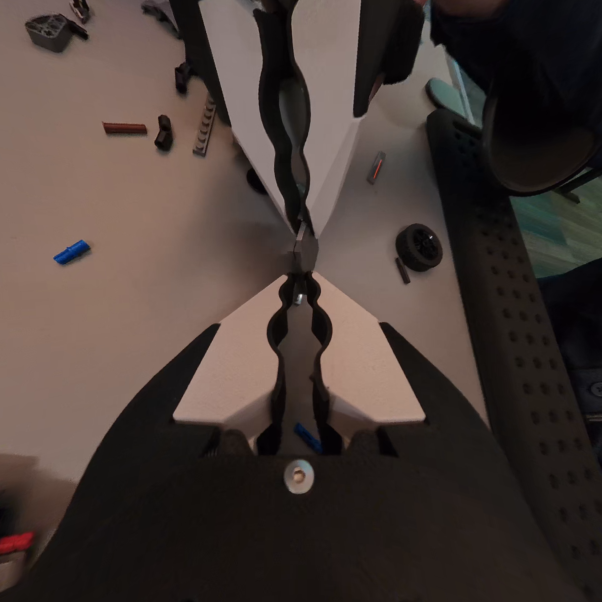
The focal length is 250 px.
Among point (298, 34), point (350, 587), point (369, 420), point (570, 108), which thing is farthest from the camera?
point (570, 108)

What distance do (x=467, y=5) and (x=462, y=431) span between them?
0.250m

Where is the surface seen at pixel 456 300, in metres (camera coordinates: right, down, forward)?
(0.148, 0.000, 0.240)

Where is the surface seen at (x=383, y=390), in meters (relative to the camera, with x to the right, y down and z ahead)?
(0.023, 0.025, 0.070)

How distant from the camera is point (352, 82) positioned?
0.094m

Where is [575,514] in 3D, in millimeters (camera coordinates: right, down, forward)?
(201, 157, 185)

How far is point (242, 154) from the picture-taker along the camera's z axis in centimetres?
19.6

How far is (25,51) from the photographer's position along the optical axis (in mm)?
156

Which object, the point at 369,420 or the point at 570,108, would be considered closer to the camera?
the point at 369,420

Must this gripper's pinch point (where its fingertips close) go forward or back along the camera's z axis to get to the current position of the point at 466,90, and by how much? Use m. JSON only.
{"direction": "forward", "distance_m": 0.294}

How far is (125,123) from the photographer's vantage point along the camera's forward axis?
16.1 cm

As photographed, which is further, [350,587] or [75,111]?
[75,111]

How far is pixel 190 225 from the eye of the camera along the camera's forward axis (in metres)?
0.163

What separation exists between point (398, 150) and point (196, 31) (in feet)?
0.779

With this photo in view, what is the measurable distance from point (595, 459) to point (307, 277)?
0.966 ft

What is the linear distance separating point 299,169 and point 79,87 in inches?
5.99

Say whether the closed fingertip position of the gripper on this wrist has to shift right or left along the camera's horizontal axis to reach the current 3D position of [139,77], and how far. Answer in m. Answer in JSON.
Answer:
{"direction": "left", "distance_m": 0.116}

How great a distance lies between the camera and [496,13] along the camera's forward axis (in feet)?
0.541

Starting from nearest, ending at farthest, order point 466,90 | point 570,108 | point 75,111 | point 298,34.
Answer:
point 298,34
point 75,111
point 570,108
point 466,90

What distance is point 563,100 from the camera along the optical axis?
196 millimetres

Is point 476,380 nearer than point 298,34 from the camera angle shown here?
No

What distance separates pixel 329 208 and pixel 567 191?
3400mm

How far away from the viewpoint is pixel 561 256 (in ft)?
6.465

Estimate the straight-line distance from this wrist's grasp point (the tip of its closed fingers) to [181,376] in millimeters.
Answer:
93

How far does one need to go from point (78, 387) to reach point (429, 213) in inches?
12.21

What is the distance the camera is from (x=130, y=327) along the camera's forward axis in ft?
0.438

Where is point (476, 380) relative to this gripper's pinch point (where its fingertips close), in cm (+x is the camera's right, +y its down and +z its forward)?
(15.1, 8.4, 6.6)
